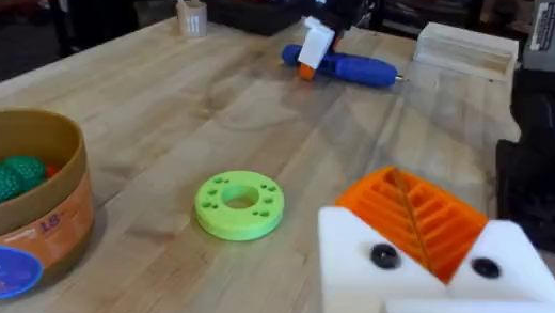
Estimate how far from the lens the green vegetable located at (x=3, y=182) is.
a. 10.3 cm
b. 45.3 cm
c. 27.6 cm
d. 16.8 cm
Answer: c
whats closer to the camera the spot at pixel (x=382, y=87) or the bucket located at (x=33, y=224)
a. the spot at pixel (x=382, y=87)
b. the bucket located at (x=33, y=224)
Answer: b
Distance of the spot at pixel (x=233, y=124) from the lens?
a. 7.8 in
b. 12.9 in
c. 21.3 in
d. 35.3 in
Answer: c
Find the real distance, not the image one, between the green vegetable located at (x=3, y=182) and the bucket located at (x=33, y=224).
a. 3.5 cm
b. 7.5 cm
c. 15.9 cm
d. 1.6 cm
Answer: a
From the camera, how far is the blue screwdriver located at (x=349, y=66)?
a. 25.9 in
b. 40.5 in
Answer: a
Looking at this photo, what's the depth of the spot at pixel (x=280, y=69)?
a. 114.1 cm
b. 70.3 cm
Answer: b
